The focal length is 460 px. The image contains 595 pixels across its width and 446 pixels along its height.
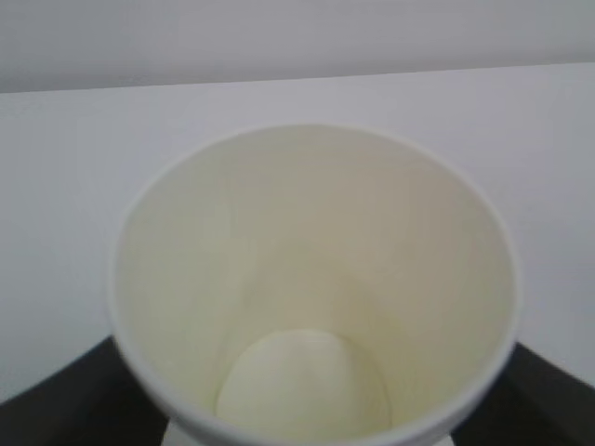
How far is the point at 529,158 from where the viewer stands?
0.283m

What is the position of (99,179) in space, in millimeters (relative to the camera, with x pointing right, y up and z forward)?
(-102, 14, 237)

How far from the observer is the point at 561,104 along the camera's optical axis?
352 millimetres

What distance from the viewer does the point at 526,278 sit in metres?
0.200

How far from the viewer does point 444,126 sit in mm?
310

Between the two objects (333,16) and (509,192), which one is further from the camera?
(333,16)

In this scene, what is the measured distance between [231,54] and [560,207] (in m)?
0.252

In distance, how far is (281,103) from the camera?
32.3cm

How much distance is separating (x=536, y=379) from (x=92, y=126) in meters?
0.271

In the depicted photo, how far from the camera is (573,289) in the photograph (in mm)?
197

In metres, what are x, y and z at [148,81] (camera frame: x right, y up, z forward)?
(-0.116, 0.098, 0.356)

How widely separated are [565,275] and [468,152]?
10.4cm

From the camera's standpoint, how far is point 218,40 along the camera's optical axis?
348 mm

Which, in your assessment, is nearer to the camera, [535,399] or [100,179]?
[535,399]

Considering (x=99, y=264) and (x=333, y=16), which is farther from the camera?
(x=333, y=16)

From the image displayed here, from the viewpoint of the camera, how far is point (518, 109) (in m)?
0.340

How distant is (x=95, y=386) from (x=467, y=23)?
409mm
